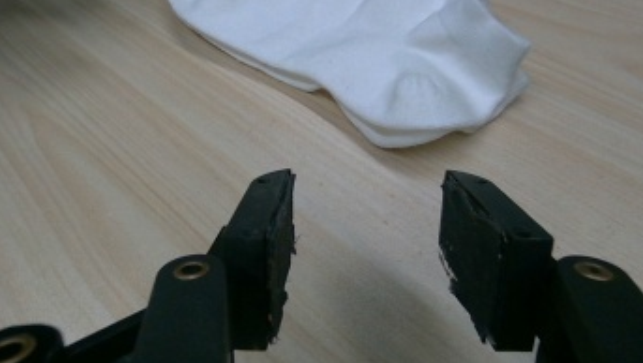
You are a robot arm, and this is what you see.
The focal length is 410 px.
Estimate the distance that separates the point at 355,354 and the point at 529,92. [centimeters] Digits only. 12.6
Taking depth into account, what's the distance between the point at 244,307 and the point at 0,165 in centimeters? Digits only. 15.4
Camera-to-point at 587,19 range in centimeters? Digits only. 18.8
Find the distance between the point at 0,165 and the camera. [centimeters] Digits only. 17.1
Please tell me the depth of the point at 458,115 as seen from the camera. [centimeters] Digits only. 15.1
Is the point at 529,92 less than 30 centimetres away from where the picture was taken? Yep.
distance camera the point at 120,231
[centimeters] Digits only. 14.8
depth of the point at 355,354
[centimeters] Digits only. 11.8
